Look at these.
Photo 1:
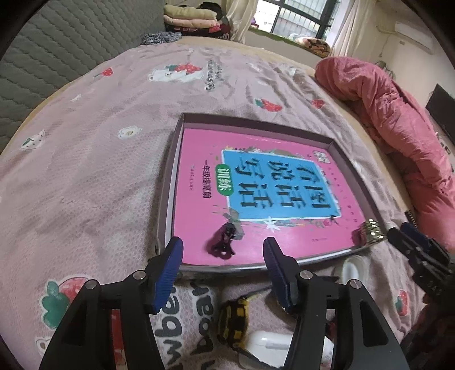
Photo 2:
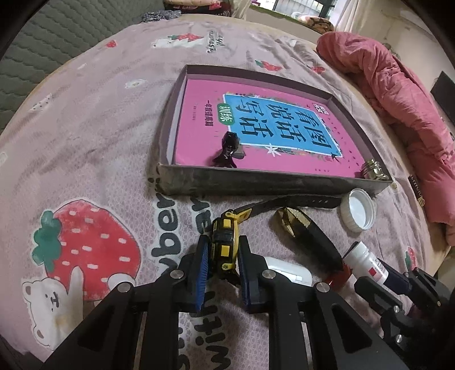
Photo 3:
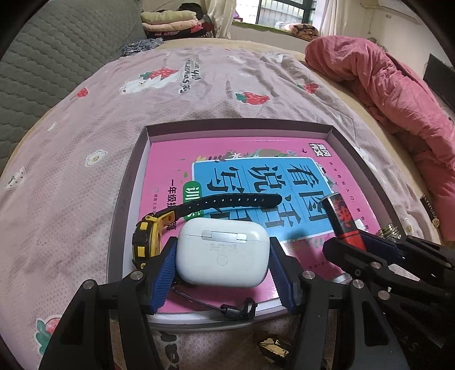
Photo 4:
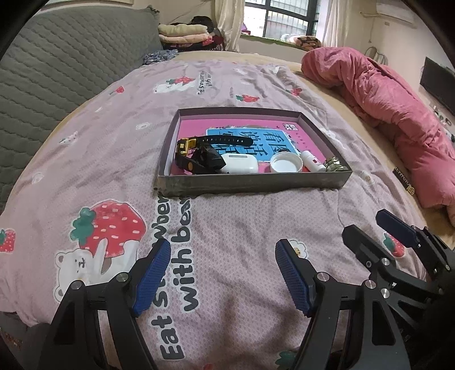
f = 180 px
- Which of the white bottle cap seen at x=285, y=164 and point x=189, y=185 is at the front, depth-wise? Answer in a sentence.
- From the camera's viewpoint, the closer of the white bottle cap seen at x=285, y=164 and point x=189, y=185 is point x=189, y=185.
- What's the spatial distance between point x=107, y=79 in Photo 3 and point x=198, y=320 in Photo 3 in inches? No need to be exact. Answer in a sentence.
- The distance separating point x=107, y=79 in Photo 3 and point x=198, y=320 in Photo 3 is roughly 24 inches.
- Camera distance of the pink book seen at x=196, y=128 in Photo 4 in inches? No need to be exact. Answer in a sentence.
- In camera coordinates, the pink book seen at x=196, y=128 in Photo 4 has a depth of 14 inches.
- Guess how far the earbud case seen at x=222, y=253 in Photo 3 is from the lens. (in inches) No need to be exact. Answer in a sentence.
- The earbud case seen at x=222, y=253 in Photo 3 sits 4 inches from the camera.
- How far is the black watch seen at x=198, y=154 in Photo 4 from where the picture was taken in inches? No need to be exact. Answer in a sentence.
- The estimated depth of the black watch seen at x=198, y=154 in Photo 4 from the camera is 10 inches.
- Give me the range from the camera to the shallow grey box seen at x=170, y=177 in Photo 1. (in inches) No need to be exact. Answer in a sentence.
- Relative to the camera, the shallow grey box seen at x=170, y=177 in Photo 1 sits at a depth of 7 inches.
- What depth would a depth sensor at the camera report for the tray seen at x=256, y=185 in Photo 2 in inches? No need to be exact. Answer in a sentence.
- Relative to the camera, the tray seen at x=256, y=185 in Photo 2 sits at a depth of 6 inches.
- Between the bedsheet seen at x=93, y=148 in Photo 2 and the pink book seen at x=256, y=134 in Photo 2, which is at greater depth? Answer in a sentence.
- Of the bedsheet seen at x=93, y=148 in Photo 2 and the pink book seen at x=256, y=134 in Photo 2, the more distant from the viewpoint is the pink book.
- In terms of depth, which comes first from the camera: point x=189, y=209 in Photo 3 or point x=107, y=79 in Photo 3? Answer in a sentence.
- Point x=189, y=209 in Photo 3 and point x=107, y=79 in Photo 3 differ in depth, and the closer of them is point x=189, y=209 in Photo 3.
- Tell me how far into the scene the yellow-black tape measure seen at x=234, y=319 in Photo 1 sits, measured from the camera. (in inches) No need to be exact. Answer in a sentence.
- In camera coordinates, the yellow-black tape measure seen at x=234, y=319 in Photo 1 has a depth of 4 inches.
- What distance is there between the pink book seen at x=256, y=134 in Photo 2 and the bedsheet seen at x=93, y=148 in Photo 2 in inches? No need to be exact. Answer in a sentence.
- A straight line from the pink book seen at x=256, y=134 in Photo 2 to the bedsheet seen at x=93, y=148 in Photo 2 would be 7 inches long.
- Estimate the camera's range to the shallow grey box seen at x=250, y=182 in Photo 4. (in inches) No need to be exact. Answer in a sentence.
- Seen from the camera, the shallow grey box seen at x=250, y=182 in Photo 4 lies at a depth of 9 inches.
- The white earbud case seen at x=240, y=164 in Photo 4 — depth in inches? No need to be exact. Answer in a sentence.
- The depth of the white earbud case seen at x=240, y=164 in Photo 4 is 10 inches.
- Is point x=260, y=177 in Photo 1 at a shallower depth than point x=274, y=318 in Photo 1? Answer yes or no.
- no
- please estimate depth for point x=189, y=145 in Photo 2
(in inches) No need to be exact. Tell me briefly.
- The depth of point x=189, y=145 in Photo 2 is 7 inches.
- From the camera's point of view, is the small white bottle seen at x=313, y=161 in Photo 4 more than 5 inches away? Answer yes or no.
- yes
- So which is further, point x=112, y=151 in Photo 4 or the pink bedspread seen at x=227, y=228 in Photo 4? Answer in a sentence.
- Between point x=112, y=151 in Photo 4 and the pink bedspread seen at x=227, y=228 in Photo 4, the object deeper in the scene is point x=112, y=151 in Photo 4.
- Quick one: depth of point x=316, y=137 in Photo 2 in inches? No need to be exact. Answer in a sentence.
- In camera coordinates, point x=316, y=137 in Photo 2 has a depth of 9 inches.
